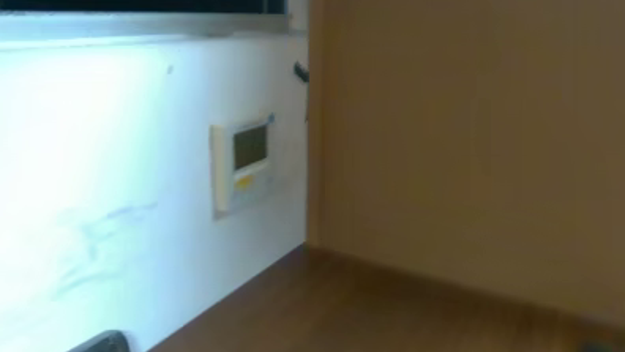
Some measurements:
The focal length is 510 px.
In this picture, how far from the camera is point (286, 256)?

Approximately 90.7 cm

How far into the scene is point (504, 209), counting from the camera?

Approximately 75.0 cm

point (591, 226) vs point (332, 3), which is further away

Point (332, 3)

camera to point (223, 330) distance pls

Approximately 69.7 cm

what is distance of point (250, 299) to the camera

Approximately 77.5 cm

